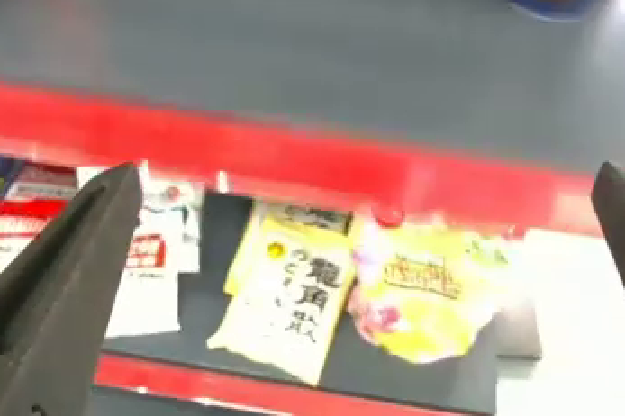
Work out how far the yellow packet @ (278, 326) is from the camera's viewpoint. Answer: 68.9 centimetres
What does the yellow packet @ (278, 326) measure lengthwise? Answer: 18.5 centimetres
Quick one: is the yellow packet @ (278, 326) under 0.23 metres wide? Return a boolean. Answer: true
